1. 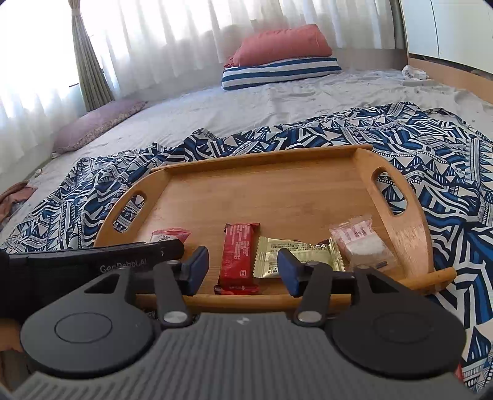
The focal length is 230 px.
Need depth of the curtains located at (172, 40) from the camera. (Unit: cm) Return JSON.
{"result_cm": 125.9}

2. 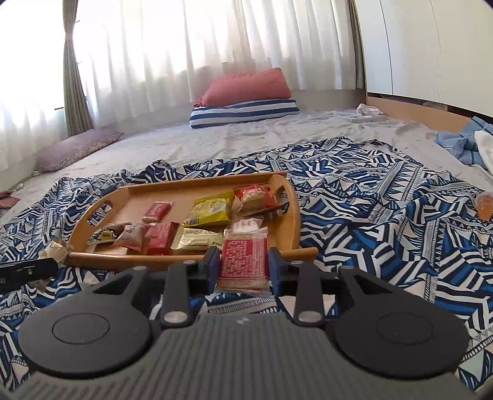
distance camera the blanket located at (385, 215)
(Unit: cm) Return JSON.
{"result_cm": 29.3}

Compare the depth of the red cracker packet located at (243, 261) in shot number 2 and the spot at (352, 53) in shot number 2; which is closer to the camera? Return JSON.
{"result": "red cracker packet located at (243, 261) in shot number 2"}

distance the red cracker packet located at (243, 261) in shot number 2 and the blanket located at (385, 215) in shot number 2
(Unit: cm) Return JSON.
{"result_cm": 26.5}

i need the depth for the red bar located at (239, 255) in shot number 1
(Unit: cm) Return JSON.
{"result_cm": 19.7}

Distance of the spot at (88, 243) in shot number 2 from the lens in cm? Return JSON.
{"result_cm": 29.6}

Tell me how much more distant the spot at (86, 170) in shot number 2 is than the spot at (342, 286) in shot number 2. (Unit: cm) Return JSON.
{"result_cm": 74.8}

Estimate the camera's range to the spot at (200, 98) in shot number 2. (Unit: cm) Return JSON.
{"result_cm": 153.2}

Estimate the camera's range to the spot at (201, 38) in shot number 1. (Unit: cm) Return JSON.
{"result_cm": 125.6}

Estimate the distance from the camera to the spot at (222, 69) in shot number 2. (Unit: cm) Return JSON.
{"result_cm": 148.5}

